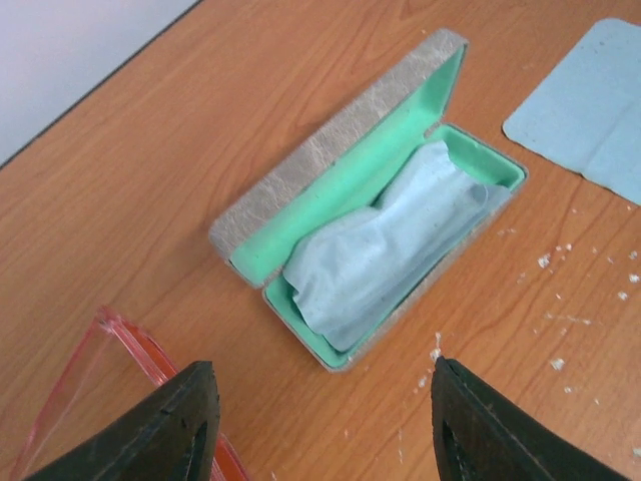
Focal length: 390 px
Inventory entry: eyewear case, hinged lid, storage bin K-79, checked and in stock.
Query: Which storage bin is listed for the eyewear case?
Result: Bin K-79.
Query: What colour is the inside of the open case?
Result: Mint green.
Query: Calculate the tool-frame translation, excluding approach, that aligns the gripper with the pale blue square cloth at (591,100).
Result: Approximately 180 mm right and 49 mm up.
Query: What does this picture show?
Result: It shows an open glasses case with a cloth inside, lying on a wooden surface beneath my two dark gripper fingers.
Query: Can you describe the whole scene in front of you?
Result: An open case with a grey outside sits on a brown wood-grain surface with a crumpled pale blue cloth in it, and another pale blue cloth lies flat at the upper right. A clear plastic item with a red edge is at the lower left, and pale marks are scattered across the right side of the surface. My two dark gripper fingers reach in from the bottom, and a plain pale area fills the top left corner.
